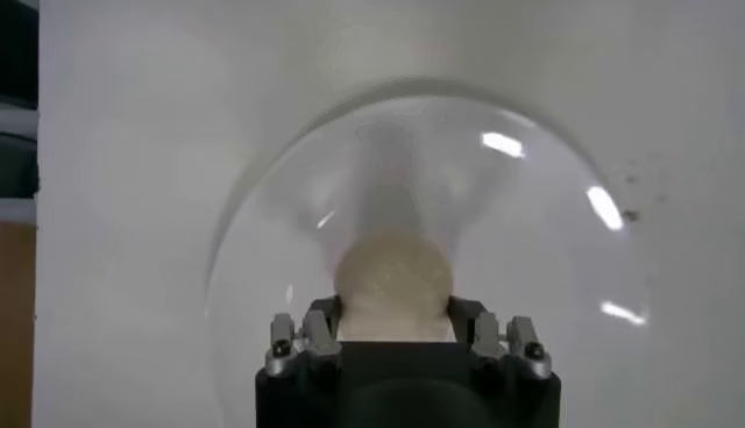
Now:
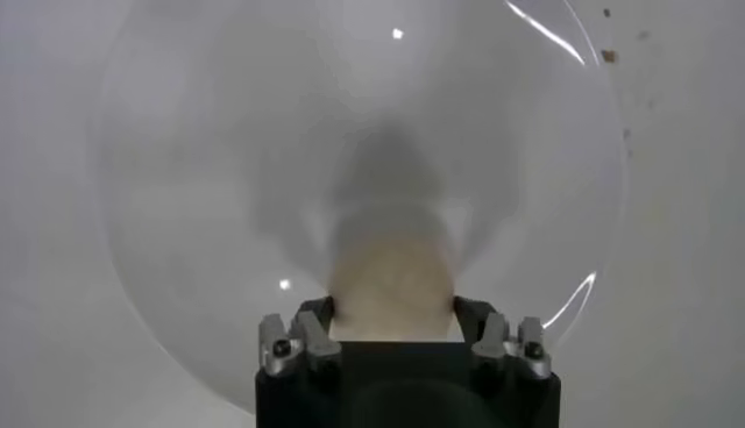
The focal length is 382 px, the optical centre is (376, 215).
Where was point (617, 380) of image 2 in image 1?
out of view
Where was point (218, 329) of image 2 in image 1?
out of view
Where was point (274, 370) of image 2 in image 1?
on the gripper
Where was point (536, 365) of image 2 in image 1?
on the gripper
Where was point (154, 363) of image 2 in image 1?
out of view
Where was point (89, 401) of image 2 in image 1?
out of view
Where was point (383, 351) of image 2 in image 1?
on the gripper
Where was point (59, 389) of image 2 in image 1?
out of view
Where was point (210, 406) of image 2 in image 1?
out of view
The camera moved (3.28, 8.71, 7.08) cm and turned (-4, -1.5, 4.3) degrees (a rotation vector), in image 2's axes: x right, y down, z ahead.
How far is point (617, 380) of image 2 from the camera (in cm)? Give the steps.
In image 1: out of view, so can't triangulate
Depth by eye: about 26.9 cm
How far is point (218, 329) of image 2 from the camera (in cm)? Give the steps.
In image 1: out of view, so can't triangulate
Depth by eye: about 23.5 cm
